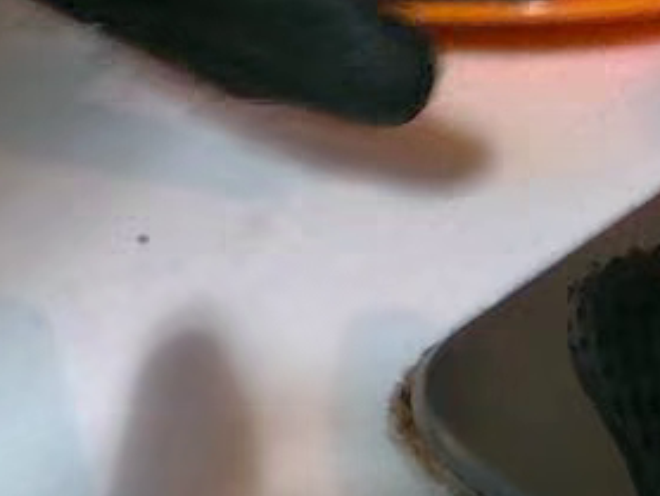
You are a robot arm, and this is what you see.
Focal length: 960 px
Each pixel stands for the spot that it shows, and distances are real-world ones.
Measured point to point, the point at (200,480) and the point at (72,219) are 3.2 inches apart.
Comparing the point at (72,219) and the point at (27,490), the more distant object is the point at (72,219).
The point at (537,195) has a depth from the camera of 7.1 inches.
